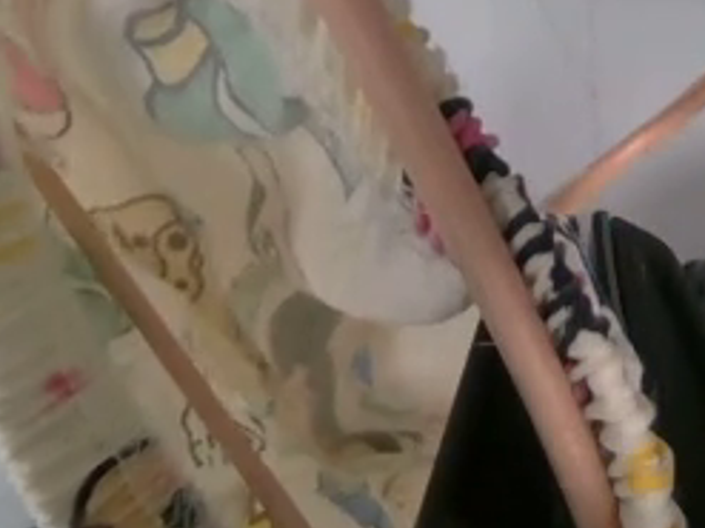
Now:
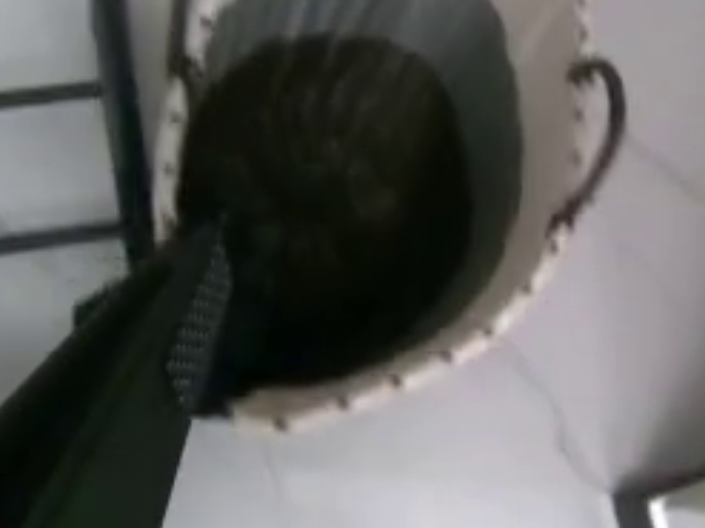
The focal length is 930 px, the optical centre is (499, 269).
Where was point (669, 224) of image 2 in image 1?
out of view
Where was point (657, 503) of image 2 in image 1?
out of view
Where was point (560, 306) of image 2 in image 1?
out of view
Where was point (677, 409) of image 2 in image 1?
out of view
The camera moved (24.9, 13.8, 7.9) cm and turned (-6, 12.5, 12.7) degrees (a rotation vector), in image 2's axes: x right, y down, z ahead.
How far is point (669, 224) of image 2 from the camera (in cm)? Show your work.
Match in image 1: out of view, so can't triangulate
Estimated depth ≈ 131.6 cm
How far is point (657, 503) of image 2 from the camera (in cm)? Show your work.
Match in image 1: out of view, so can't triangulate
Estimated depth ≈ 113.1 cm
